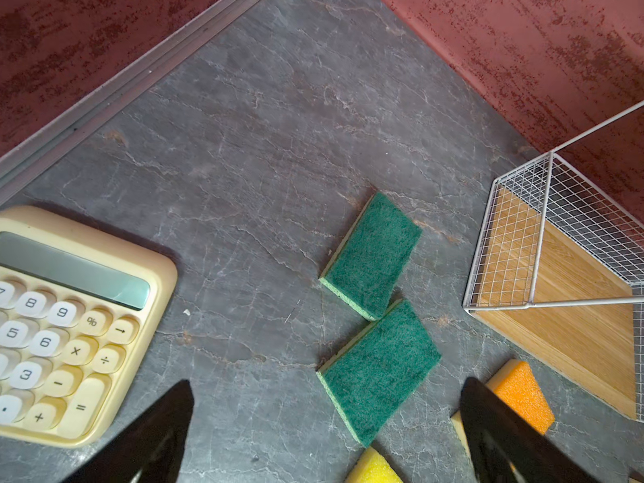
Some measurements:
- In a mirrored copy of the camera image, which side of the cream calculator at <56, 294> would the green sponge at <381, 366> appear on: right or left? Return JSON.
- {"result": "left"}
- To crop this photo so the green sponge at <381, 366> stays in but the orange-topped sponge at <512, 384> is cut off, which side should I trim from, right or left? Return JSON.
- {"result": "right"}
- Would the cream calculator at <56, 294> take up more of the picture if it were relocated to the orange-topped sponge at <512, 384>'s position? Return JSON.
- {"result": "no"}
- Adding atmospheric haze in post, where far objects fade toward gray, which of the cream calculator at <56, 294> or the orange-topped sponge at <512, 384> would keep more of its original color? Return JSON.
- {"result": "the cream calculator"}
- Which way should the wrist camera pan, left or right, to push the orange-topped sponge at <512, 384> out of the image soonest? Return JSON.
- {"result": "left"}
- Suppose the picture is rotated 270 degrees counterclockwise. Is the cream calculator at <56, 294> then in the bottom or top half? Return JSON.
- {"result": "top"}
